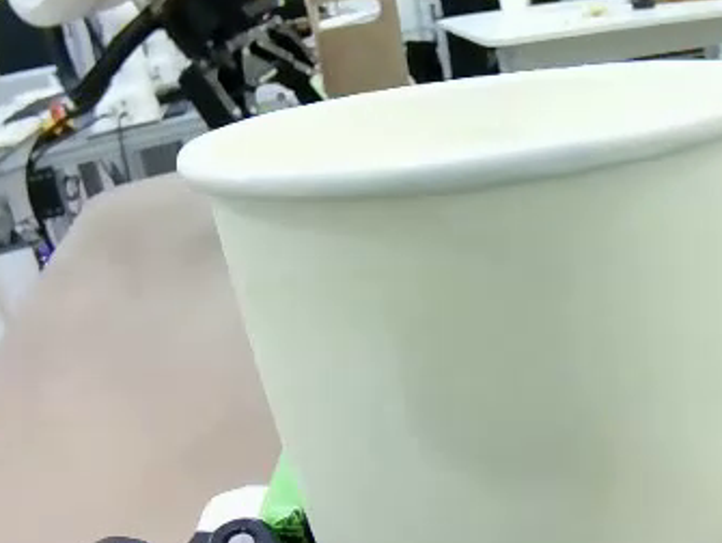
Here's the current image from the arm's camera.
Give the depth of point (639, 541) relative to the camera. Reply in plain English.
Somewhere near 0.085 metres.
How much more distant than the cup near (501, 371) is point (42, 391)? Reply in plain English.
That's about 0.467 metres.
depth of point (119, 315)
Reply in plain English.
About 0.644 metres.
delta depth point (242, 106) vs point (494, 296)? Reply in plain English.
Around 0.547 metres, I think.
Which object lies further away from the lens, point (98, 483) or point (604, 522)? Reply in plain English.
Point (98, 483), I'd say.
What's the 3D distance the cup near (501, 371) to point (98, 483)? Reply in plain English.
0.401 metres
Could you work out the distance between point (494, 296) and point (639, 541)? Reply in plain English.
I get 0.038 metres.
